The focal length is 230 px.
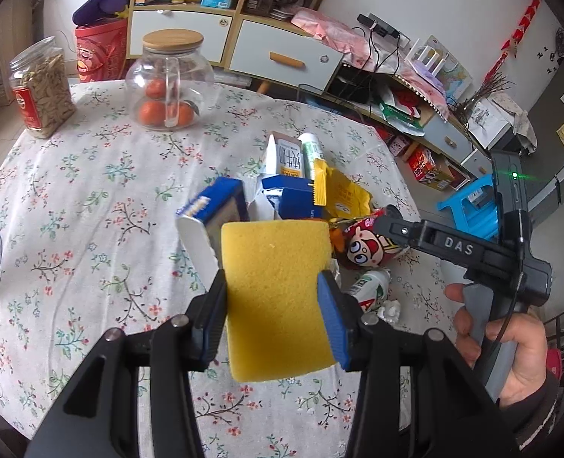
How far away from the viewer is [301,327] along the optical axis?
0.363 ft

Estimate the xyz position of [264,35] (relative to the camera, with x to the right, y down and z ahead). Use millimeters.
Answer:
(-48, -618, 550)

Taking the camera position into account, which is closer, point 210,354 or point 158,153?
point 210,354

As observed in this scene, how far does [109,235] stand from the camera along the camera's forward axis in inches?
7.28

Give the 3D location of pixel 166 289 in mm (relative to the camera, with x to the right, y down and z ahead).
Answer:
(-104, 55, 186)

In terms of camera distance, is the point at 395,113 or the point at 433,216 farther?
the point at 433,216

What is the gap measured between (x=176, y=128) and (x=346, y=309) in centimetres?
31.0

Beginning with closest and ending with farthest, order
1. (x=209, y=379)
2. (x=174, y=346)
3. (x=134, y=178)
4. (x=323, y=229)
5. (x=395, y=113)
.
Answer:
(x=174, y=346) → (x=323, y=229) → (x=209, y=379) → (x=134, y=178) → (x=395, y=113)

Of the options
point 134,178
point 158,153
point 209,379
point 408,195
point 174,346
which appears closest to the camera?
point 174,346

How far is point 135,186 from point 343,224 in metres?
0.24

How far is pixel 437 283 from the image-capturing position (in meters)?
0.32

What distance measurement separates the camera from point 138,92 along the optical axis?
214 mm

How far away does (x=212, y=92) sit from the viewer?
34.0 centimetres

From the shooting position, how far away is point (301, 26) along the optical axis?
21.92 inches

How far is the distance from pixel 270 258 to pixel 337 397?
0.19 meters

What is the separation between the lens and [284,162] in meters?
0.28

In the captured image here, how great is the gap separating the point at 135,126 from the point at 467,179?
6.058 ft

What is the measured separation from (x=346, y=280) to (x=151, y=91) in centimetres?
33.0

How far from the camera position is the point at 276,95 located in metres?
0.80

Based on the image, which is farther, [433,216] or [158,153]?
[433,216]

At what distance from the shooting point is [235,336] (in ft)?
0.34

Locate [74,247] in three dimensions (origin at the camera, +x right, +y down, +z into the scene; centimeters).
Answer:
(-20.6, 2.2, 16.2)

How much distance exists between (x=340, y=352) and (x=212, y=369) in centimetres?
14.8
